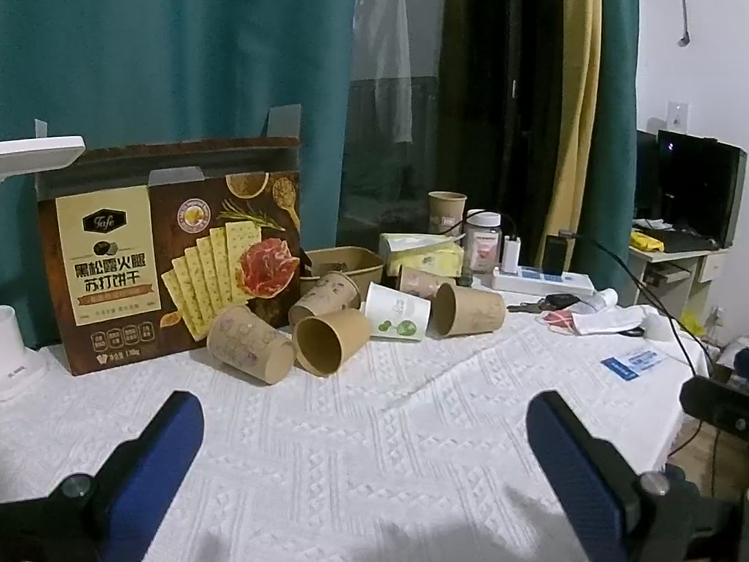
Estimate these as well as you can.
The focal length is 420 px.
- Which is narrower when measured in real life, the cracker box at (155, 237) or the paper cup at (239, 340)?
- The paper cup
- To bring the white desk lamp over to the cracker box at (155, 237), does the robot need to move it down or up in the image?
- Up
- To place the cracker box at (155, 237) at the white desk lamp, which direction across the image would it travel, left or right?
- Left
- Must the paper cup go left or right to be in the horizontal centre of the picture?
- Right
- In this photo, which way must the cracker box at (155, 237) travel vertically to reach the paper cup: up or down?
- Down
